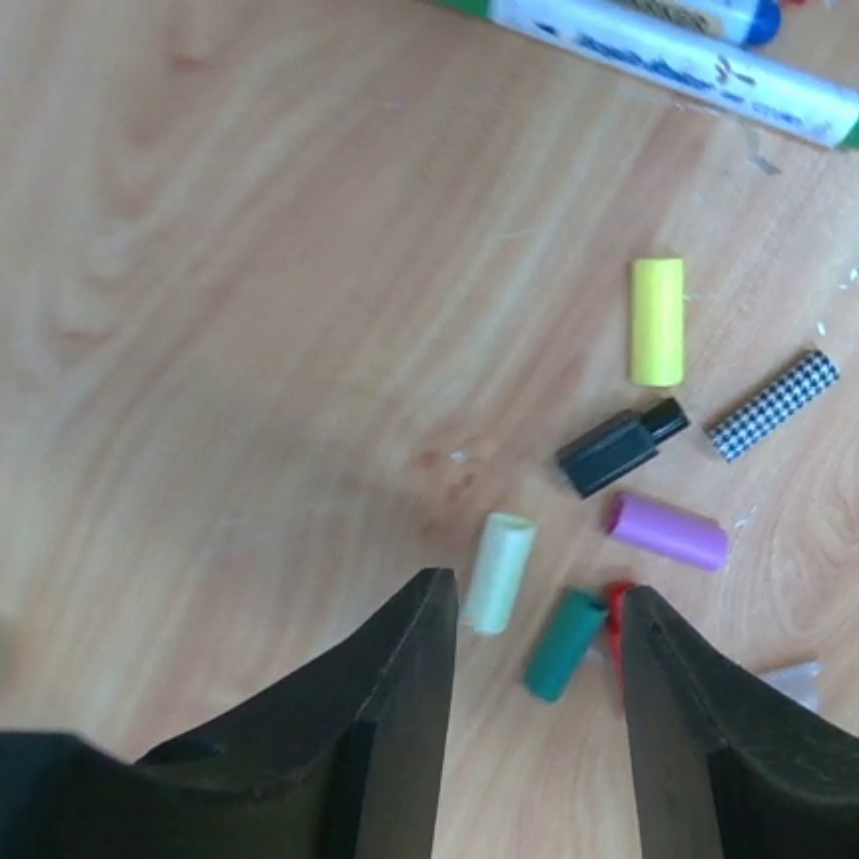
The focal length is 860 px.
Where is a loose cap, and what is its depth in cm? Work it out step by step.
Pixel: (656, 317)
Opposite edges: (655, 387), (659, 258)
Size in pixels = √((659 − 655)² + (387 − 258)²) = 129 px
True size ≈ 3.1 cm
Distance from the camera = focal length × true size ÷ size in pixels = 860 × 3.1 ÷ 129 = 20.7 cm
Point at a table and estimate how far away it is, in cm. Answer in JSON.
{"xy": [76, 299], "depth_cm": 21.1}
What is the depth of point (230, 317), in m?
0.213
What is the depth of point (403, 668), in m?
0.099
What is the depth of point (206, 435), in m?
0.220
